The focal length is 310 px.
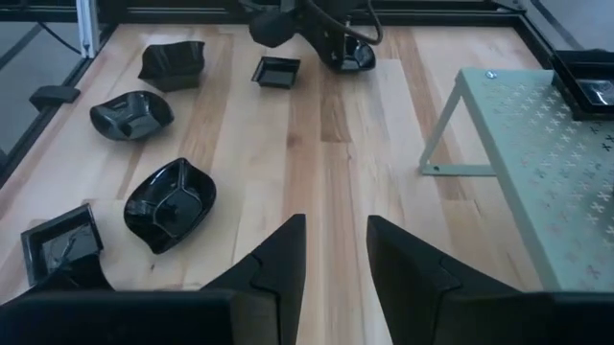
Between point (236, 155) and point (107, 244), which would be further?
point (236, 155)

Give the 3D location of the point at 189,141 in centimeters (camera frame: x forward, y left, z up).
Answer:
(39.6, 15.0, 4.4)

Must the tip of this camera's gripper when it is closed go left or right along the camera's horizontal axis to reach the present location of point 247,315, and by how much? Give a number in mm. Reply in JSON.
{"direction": "left", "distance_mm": 18}

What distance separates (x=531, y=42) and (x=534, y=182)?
0.462 m

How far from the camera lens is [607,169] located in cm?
19.9

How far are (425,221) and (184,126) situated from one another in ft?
1.054

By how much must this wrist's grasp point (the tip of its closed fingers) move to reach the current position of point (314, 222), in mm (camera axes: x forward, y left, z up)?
(218, 3, -31)

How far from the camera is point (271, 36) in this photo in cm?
36.6

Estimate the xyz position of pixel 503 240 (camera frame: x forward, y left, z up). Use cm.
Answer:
(31.5, -20.1, -6.5)

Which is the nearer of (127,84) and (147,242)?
(147,242)

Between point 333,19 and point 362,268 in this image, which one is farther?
point 333,19

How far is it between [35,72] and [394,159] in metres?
0.570

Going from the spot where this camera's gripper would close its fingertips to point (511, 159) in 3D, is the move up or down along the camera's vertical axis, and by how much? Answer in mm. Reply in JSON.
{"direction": "up", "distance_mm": 29}

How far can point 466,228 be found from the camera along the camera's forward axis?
0.324 m

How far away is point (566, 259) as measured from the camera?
0.164 m

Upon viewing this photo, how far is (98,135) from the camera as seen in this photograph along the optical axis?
1.320ft

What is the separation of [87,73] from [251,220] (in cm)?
38.5

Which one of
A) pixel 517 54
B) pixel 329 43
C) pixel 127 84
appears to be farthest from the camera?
pixel 517 54

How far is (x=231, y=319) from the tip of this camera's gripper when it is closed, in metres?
0.076

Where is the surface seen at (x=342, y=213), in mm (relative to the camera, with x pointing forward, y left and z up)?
(334, -39, -40)

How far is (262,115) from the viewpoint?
16.71 inches

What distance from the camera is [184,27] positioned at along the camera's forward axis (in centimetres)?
56.4

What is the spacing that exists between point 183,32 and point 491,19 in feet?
1.831

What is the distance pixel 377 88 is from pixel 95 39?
0.471 m

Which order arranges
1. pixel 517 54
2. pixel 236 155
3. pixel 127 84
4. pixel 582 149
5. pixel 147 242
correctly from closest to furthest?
pixel 582 149 → pixel 147 242 → pixel 236 155 → pixel 127 84 → pixel 517 54

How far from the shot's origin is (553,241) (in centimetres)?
16.9

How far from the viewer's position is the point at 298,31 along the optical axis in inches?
15.41
